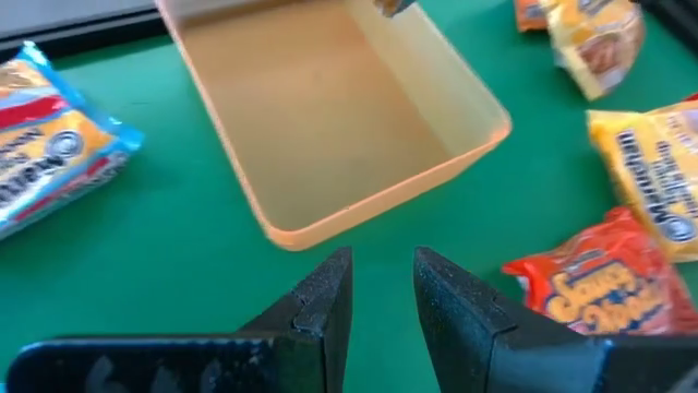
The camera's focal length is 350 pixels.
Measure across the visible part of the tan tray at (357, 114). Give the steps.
Physical span ≈ 18.9 cm
Edge pixels: (218, 130), (437, 29)
Span in pixels = sqrt((437 - 218)^2 + (130 - 29)^2) = 241 px
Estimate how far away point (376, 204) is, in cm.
22.8
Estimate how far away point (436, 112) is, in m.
0.302
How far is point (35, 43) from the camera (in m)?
0.282
